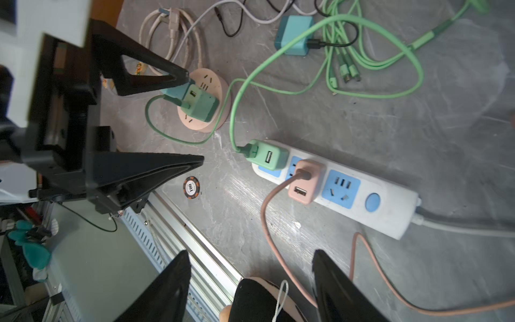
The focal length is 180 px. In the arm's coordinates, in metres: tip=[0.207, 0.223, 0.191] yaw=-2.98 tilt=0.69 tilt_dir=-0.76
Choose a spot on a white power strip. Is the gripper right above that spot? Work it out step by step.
White power strip: pixel (372, 200)
Spot straight below the gripper: (306, 201)
Gap right in the picture ≈ 0.076 m
Gap up in the picture ≈ 0.010 m
Picture right, in the arm's axes = (cos(yaw), sin(yaw)) = (cos(-2.98), sin(-2.98)) = (-0.987, -0.161)
Picture up, in the arm's axes = (-sin(yaw), cos(yaw)) = (0.161, -0.987)
Move = gap right × picture right + gap up × picture up = 0.076 × (-0.987, -0.161) + 0.010 × (0.161, -0.987) = (-0.073, -0.022) m
New position = tip + move = (0.207, 0.223) + (-0.073, -0.022) = (0.134, 0.201) m
Distance to move = √((-0.073)² + (-0.022)²) = 0.076 m
Lined up (within 0.02 m)? 0.076 ≥ 0.02, so no
